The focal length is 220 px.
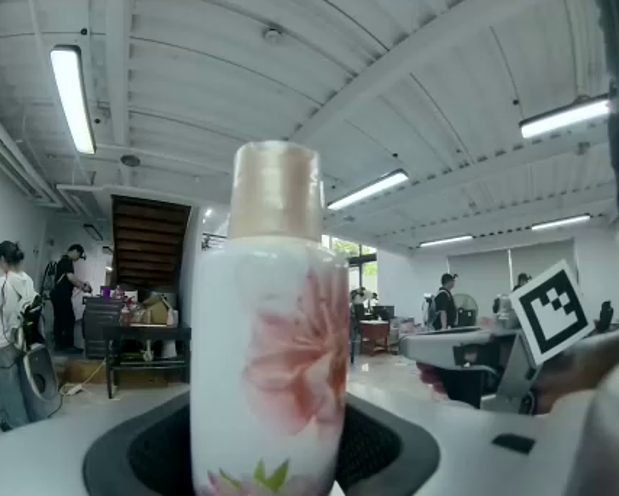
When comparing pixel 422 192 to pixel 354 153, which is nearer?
pixel 354 153

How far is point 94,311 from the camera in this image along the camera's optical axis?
189.8 cm

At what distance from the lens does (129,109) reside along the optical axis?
147.9 cm

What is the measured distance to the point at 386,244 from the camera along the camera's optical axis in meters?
6.17

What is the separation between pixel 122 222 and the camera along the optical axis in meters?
2.86

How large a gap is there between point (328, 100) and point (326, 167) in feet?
3.49

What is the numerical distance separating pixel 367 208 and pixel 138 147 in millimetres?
3553

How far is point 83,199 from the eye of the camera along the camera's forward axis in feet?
7.41

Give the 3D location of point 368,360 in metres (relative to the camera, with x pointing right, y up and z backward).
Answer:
(1.376, -2.397, -4.406)

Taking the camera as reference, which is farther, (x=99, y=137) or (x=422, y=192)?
(x=422, y=192)

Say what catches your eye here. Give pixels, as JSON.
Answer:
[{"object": "bottle", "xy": [267, 395]}]

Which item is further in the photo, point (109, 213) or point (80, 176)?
point (109, 213)

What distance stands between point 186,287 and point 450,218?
5.43 meters

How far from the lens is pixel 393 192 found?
3.56 m

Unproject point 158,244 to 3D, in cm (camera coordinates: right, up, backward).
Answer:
(-281.7, 14.8, -353.3)

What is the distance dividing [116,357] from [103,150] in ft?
8.58

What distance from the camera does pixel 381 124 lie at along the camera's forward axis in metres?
2.10

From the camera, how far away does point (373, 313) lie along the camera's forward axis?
229.39 inches
